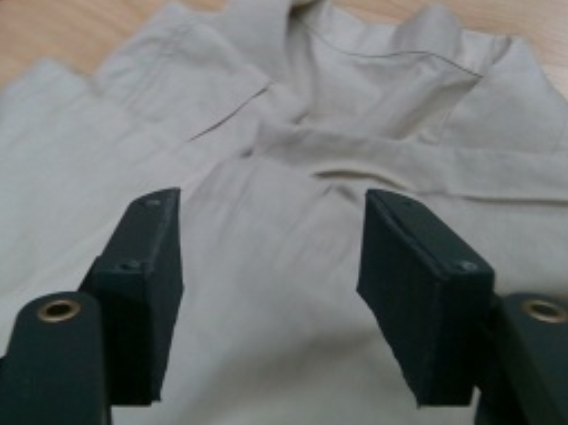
1. Could you check which is nearer to the camera, the spot at (123, 348) or the spot at (275, 36)?
spot at (123, 348)
2. How far into the scene is the spot at (533, 94), counting from the camera? Report lengths in millimetres. Leave out the unit.
224
3. Tell me the distance between the spot at (502, 152) and the spot at (533, 94). Report lengths in millimetres. Leave out the unit.
32
4. nearer the camera? the spot at (92, 25) or the spot at (502, 152)
spot at (502, 152)
5. How far into the scene is the spot at (442, 205), counting from the camera? Report lengths in millimetres. Leave out the unit.
207
6. Looking at this photo, what's the depth of the spot at (426, 121)? Report lengths in millimetres. Leave out the unit.
228
